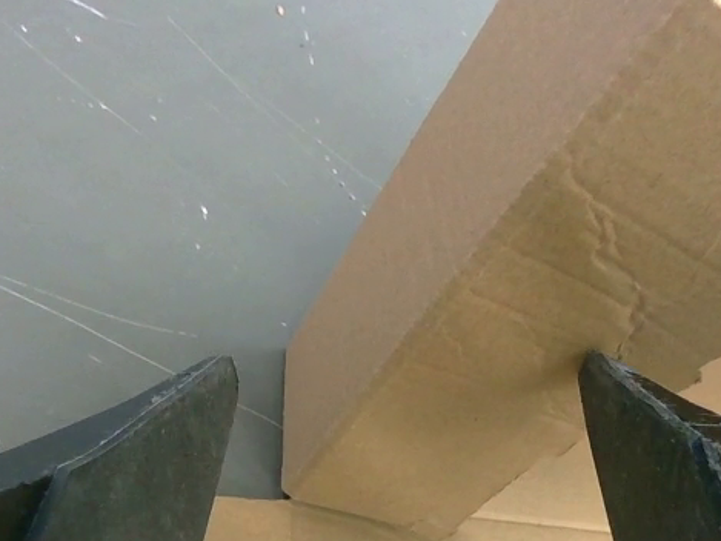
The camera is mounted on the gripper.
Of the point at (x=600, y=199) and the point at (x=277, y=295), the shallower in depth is the point at (x=600, y=199).
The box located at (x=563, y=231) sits 121 millimeters from the camera.
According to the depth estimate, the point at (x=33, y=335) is 203 millimeters from the camera.
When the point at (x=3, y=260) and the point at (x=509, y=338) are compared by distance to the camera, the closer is the point at (x=509, y=338).
